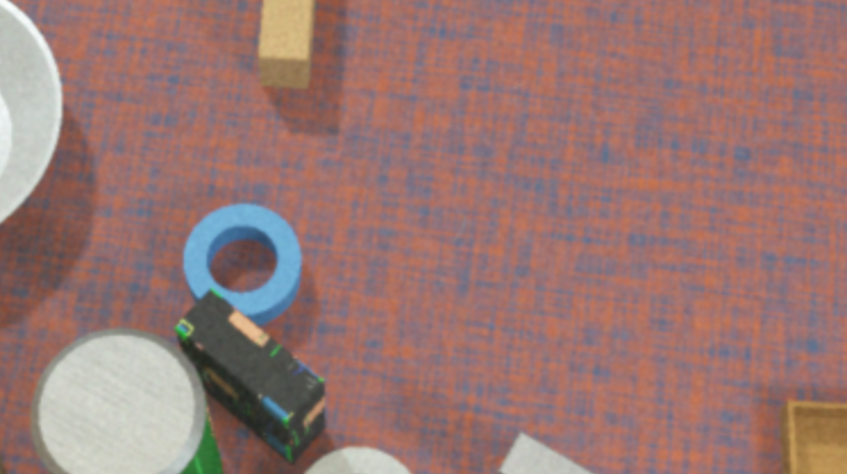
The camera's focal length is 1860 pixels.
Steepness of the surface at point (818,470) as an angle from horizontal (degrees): 0
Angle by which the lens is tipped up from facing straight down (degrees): 20
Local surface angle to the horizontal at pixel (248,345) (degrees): 0
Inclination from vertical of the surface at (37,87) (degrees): 37
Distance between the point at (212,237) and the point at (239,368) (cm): 10
